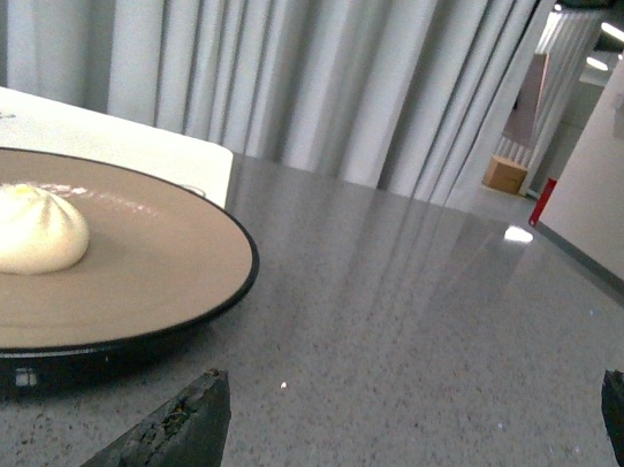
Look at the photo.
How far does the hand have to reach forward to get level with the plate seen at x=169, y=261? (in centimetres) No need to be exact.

Still 18 cm.

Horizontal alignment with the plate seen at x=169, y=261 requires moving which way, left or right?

Left, I think.

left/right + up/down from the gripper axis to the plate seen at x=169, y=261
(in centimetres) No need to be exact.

Shift 13 cm to the left and 6 cm down.

